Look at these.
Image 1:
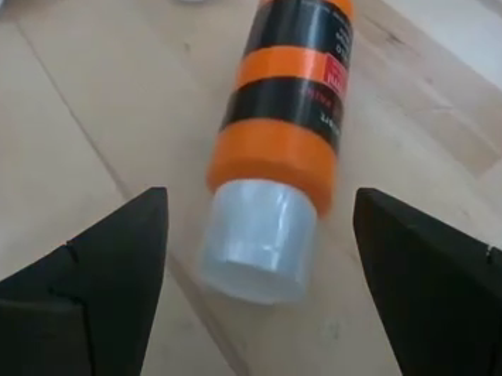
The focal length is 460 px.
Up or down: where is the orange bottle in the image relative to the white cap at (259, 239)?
Up
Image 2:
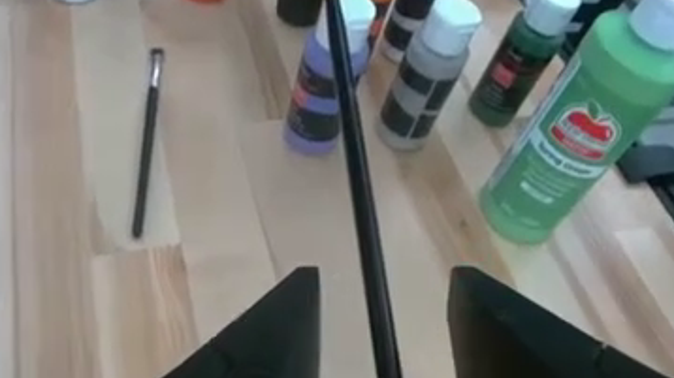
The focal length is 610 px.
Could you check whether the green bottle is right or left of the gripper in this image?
Right
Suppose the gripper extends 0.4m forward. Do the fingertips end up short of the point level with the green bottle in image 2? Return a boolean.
False
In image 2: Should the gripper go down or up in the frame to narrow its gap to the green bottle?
Up
